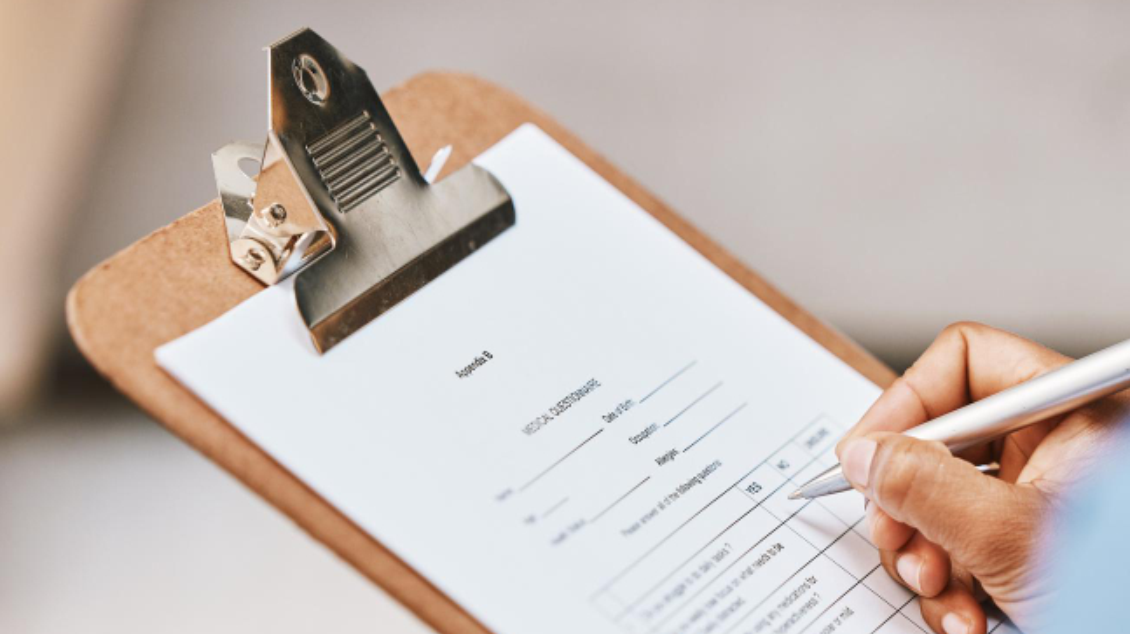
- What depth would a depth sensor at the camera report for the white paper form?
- Approximately 17.3 inches.
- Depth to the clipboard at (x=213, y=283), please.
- Approximately 17.5 inches.
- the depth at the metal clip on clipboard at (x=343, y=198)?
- Approximately 17.5 inches.
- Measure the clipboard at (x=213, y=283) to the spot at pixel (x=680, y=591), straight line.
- Approximately 5.4 inches.
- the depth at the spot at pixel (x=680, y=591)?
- Approximately 17.0 inches.
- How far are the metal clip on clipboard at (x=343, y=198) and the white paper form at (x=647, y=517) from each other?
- Approximately 4.3 inches.
